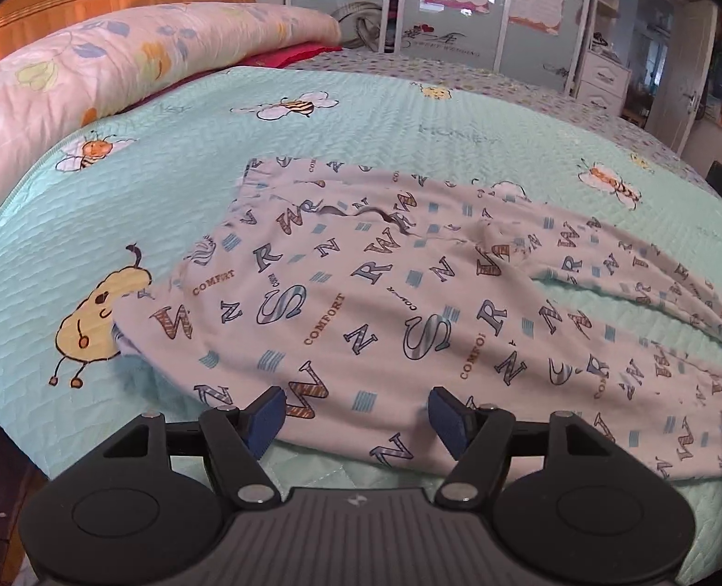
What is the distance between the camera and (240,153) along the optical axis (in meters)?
0.383

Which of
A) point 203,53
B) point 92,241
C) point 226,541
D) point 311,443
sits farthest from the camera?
point 203,53

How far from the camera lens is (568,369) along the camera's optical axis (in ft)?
0.569

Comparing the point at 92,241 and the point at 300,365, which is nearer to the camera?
the point at 300,365

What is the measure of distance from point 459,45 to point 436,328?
2433 mm

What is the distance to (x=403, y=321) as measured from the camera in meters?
0.185

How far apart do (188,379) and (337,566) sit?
0.446ft

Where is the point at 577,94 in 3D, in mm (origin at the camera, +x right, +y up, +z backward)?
(1526, 1425, -1782)

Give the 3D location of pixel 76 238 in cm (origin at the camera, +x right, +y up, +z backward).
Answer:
(-28.0, 5.8, -25.1)

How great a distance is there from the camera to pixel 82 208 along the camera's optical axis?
0.933 feet

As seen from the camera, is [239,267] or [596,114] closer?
[239,267]

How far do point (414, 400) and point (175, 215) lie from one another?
264 millimetres

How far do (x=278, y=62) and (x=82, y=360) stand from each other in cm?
109.2

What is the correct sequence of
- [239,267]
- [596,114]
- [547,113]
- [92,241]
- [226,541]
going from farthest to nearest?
[596,114], [547,113], [92,241], [239,267], [226,541]

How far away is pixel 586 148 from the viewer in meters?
0.583

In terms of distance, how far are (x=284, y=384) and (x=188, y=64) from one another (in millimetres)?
739

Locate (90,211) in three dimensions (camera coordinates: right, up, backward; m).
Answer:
(-0.295, 0.094, -0.283)

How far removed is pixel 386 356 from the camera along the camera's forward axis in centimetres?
17.6

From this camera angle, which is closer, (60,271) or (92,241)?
(60,271)

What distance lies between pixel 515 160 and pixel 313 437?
46.2 centimetres

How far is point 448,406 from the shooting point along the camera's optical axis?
115mm

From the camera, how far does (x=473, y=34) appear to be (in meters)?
1.727

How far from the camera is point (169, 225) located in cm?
27.1
